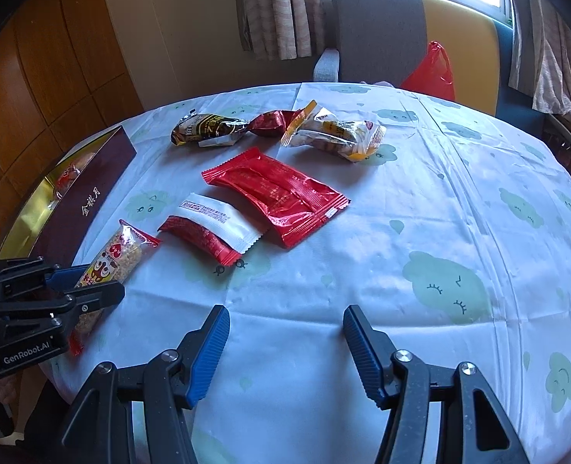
[request] What is the distance between the camera and the red bag at [432, 73] (millimeters)?
[reply] 438 millimetres.
[request] Camera distance of the maroon box at [91, 204] (millimeters)?
[reply] The maroon box at [91, 204] sits about 210 millimetres away.
[request] Could you estimate how far the bar at [118, 252] is from the camera (millimeters)?
[reply] I'd say 147 millimetres.
[request] how far away is the small red candy at [272, 123] from the camera in this shot
(in millimeters)
[reply] Close to 249 millimetres.
[request] Give me the difference in range between the red packet at [276, 192] and the spot at pixel [250, 286], the first being farther. (in millimeters)
[reply] The gap is 35 millimetres.
[request] What depth would a depth sensor at the camera report for the white-and-red packet at [214, 227] (millimeters)?
[reply] About 158 millimetres.
[request] Can you tell me whether the round table at [407, 207] or the dark gold-printed packet at [210, 128] is closer to the camera?
[reply] The round table is nearer the lens.
[request] For this image, determine the depth of the spot at pixel [277, 138]. (in millimeters)
[reply] Estimated at 260 millimetres.
